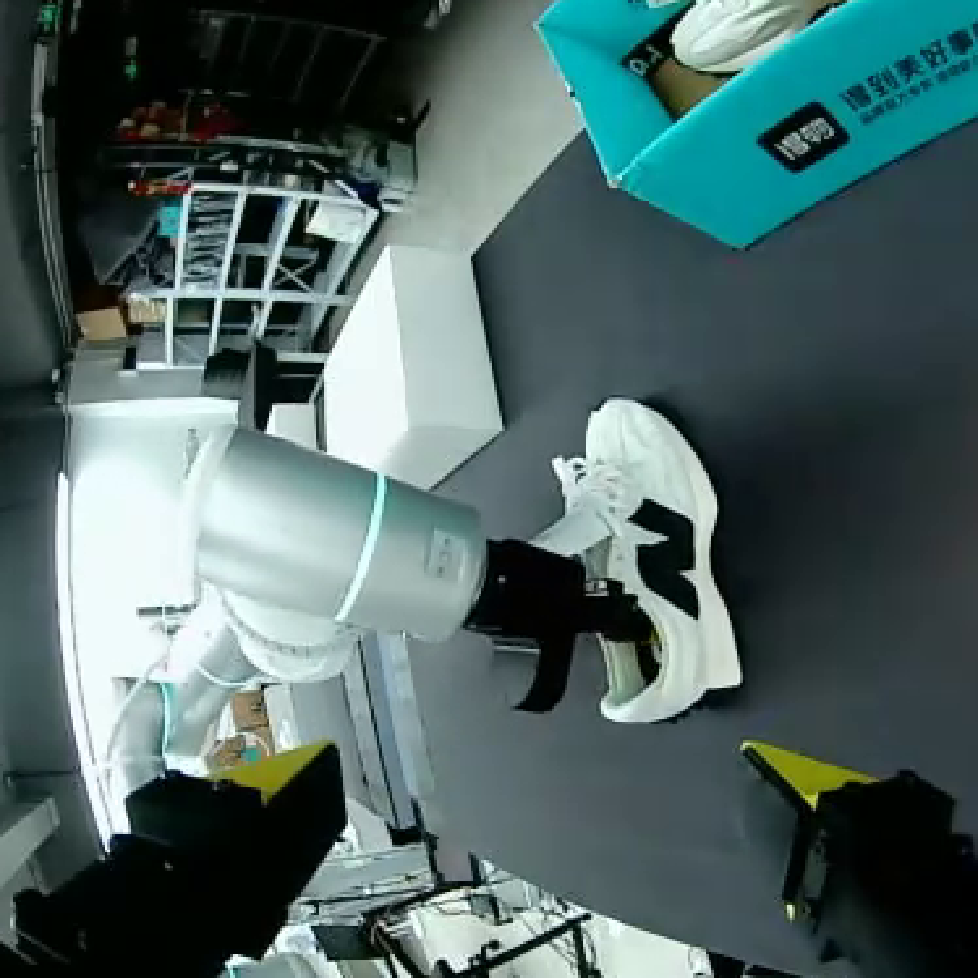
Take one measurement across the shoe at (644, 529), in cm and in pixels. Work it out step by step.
Real span ≈ 27.7 cm
Edge pixels: (619, 402), (680, 712)
Apparent span = sqrt((680 - 619)^2 + (712 - 402)^2) = 316 px
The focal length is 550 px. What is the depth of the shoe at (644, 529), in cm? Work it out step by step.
Distance = focal length * real span / apparent span = 550 * 27.7 / 316 = 48.2 cm
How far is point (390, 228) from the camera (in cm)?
304.7
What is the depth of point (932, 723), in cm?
30.9
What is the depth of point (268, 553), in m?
0.282
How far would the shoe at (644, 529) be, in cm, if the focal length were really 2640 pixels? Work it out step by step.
Distance = focal length * real span / apparent span = 2640 * 27.7 / 316 = 231.4 cm
